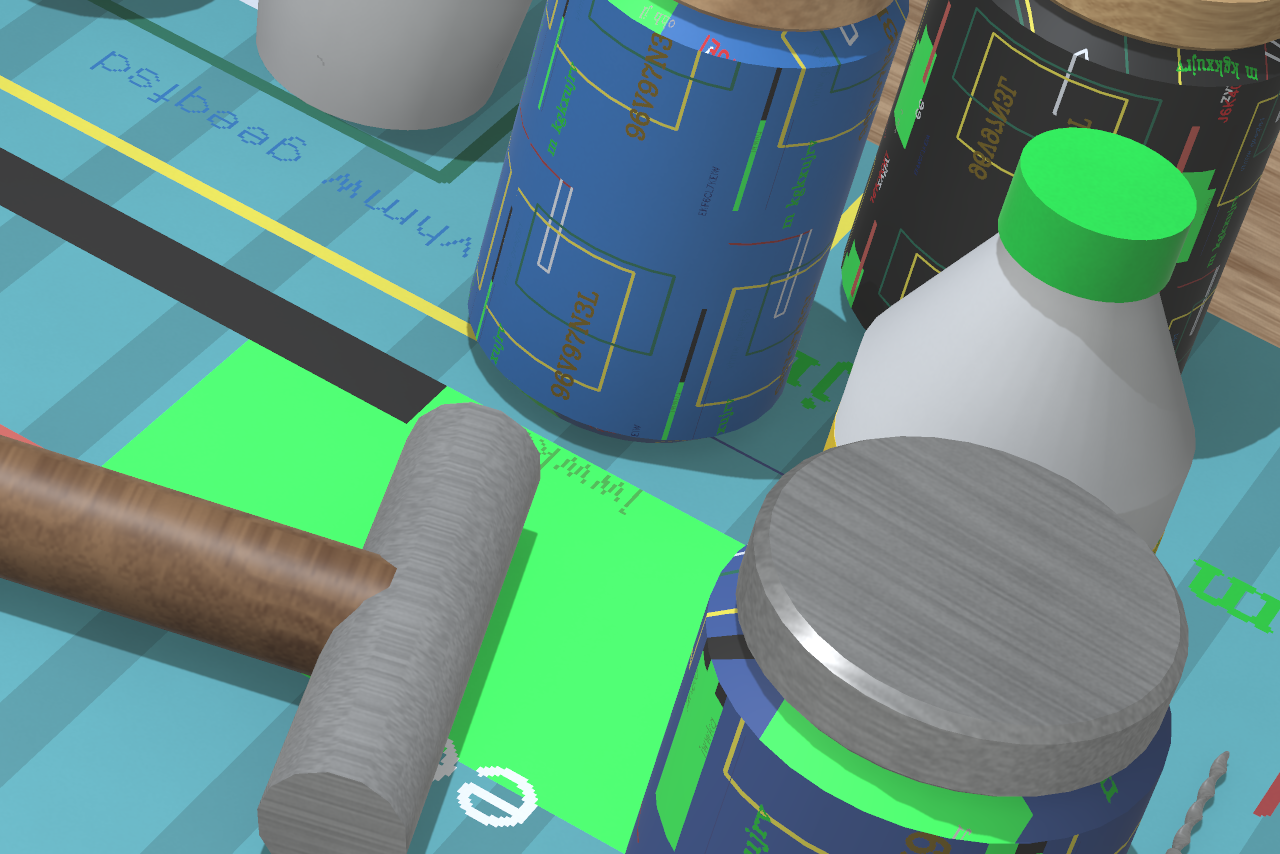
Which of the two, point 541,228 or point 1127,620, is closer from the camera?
point 1127,620

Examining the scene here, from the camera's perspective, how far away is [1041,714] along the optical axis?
641 millimetres

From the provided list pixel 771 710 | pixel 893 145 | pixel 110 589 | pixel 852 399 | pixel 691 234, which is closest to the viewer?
pixel 771 710

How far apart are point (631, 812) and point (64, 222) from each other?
187mm

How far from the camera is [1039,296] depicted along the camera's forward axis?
0.70 metres

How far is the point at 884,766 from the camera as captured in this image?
643 mm

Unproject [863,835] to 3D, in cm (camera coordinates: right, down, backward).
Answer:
(3.4, 6.2, -64.8)

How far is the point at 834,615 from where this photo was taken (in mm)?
647

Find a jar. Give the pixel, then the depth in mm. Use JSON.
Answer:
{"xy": [922, 667], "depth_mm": 643}

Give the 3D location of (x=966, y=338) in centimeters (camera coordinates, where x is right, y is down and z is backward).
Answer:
(5.4, -1.5, -70.7)

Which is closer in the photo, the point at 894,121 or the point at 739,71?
the point at 739,71

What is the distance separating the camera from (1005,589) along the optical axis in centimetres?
66.2

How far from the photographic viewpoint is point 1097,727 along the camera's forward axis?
25.31 inches

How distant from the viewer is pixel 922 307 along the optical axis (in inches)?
28.28

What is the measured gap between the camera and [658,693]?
0.81 m

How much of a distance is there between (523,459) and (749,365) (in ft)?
0.20

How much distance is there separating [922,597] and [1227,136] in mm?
229

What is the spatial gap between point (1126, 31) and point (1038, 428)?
0.517 feet
